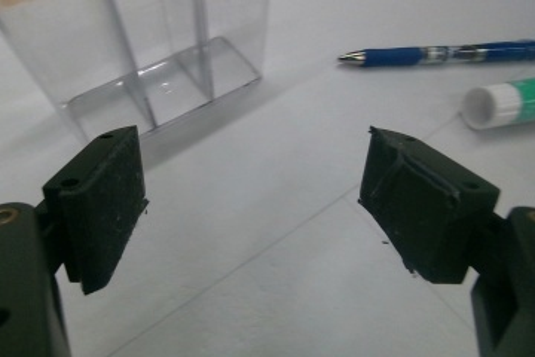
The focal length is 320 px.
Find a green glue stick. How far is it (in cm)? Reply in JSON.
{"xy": [508, 103], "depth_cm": 17.5}
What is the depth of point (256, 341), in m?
0.14
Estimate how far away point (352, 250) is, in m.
0.16
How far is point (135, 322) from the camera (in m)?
0.15
